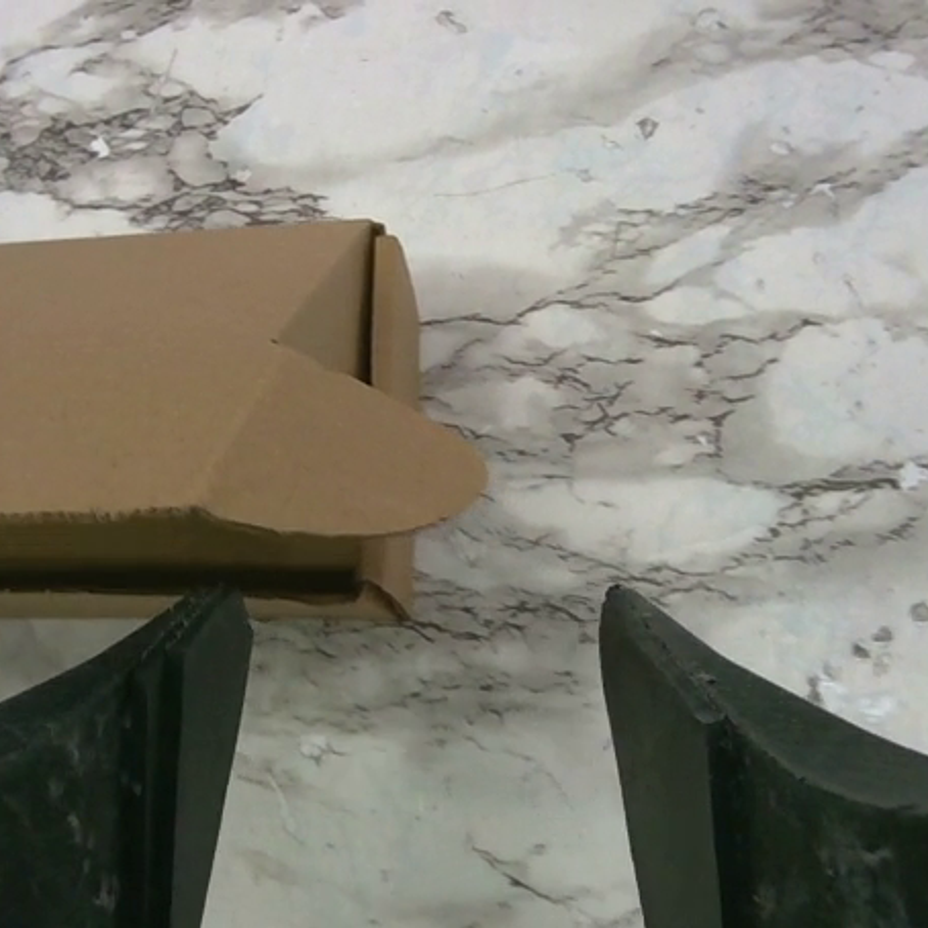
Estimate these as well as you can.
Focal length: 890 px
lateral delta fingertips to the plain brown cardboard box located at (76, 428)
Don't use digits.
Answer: five centimetres to the left
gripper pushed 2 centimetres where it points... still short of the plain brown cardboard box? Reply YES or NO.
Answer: NO
